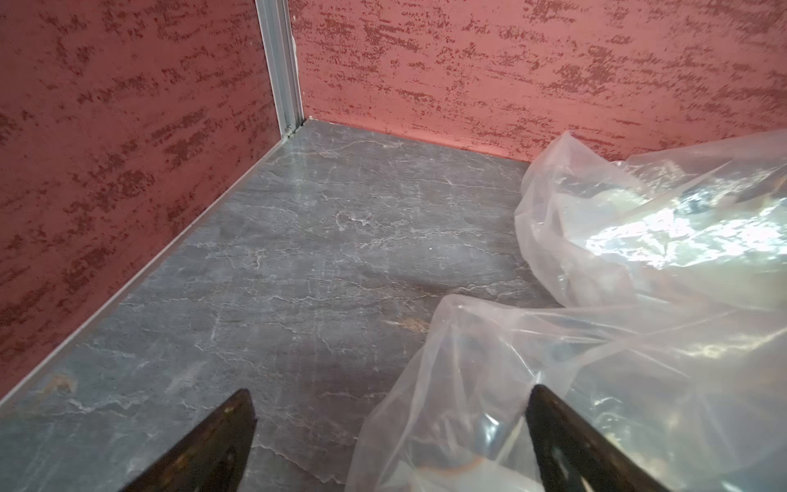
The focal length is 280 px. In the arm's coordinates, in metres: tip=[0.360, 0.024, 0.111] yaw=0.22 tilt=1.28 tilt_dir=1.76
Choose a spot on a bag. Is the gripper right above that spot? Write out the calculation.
Bag: at (665, 224)
Where the gripper would land: (376, 464)
Error right in the image ≈ 0.253 m
Error up in the image ≈ 0.157 m
Image right, in the arm's axes = (cos(yaw), sin(yaw)) = (cos(0.22), sin(0.22)) = (0.976, 0.218)
Image up, in the arm's axes = (-sin(yaw), cos(yaw)) = (-0.218, 0.976)
Move = error right * image right + error up * image up = 0.253 * (0.976, 0.218) + 0.157 * (-0.218, 0.976) = (0.213, 0.208) m
Target = tip + move = (0.360, 0.024) + (0.213, 0.208) = (0.573, 0.232) m
Distance to move = sqrt(0.213^2 + 0.208^2) = 0.298 m
Lined up (within 0.02 m)? 0.298 >= 0.02, so no
